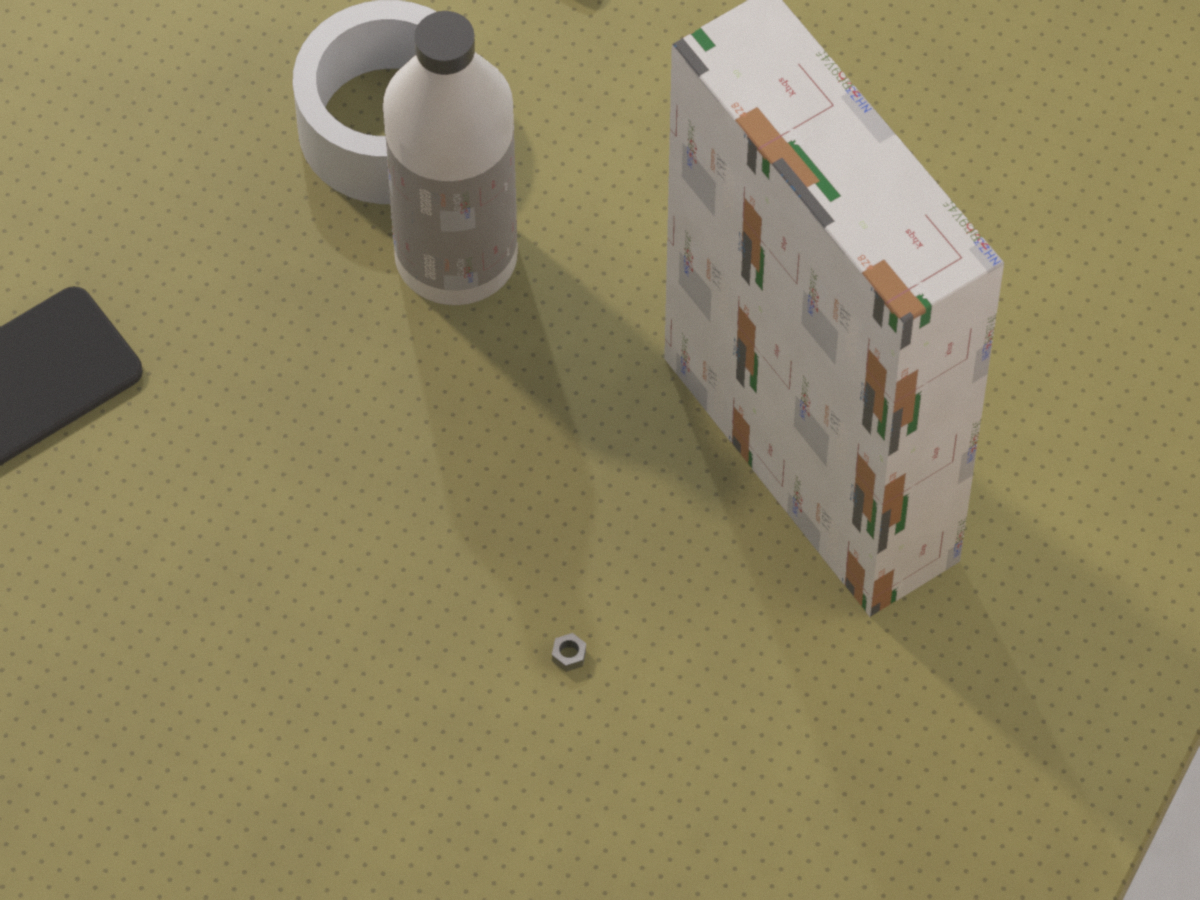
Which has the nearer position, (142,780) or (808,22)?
(142,780)

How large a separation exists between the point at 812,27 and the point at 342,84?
0.859ft

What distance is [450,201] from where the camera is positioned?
2364mm

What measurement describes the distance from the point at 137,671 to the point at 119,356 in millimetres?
183

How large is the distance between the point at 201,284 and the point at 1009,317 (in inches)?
17.04

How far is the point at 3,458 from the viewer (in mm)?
2402

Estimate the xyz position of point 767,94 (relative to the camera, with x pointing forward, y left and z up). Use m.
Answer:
(2.163, -0.079, 0.168)

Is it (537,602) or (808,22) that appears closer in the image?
(537,602)

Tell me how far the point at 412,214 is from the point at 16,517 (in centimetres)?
26.0

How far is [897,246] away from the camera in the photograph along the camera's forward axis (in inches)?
83.56

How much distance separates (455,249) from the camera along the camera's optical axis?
2.41 m

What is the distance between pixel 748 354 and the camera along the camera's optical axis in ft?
7.60

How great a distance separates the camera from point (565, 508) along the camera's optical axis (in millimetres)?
2395

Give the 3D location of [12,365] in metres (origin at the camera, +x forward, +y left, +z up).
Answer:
(2.428, 0.311, 0.045)

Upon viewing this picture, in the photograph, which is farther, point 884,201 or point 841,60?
point 841,60

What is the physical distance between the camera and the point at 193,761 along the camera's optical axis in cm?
232.5

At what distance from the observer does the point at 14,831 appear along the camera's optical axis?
2.31 meters
